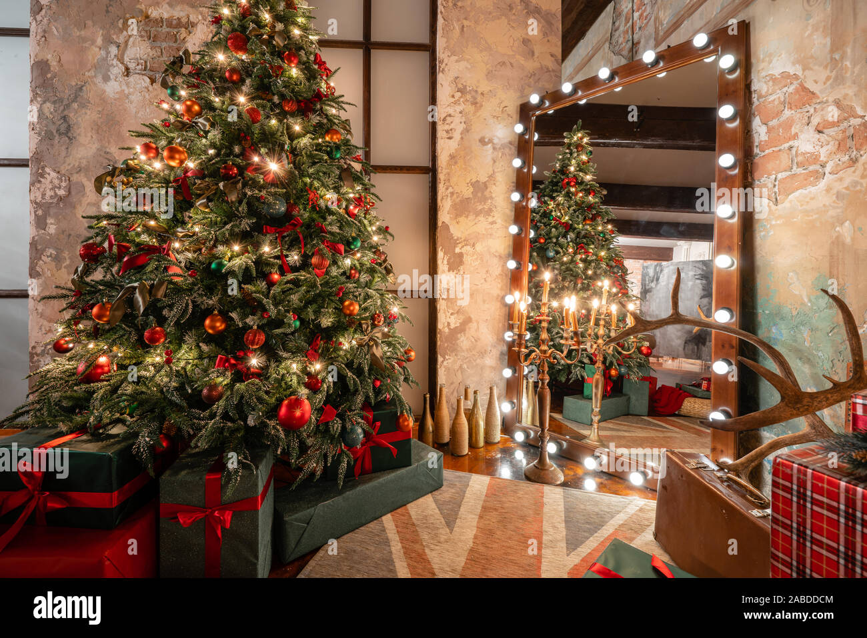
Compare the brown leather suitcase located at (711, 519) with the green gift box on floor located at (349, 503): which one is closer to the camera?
That's the brown leather suitcase.

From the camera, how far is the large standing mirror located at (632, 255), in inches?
67.9 in.

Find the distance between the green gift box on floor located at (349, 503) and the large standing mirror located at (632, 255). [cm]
Around 136.6 cm, point to point.

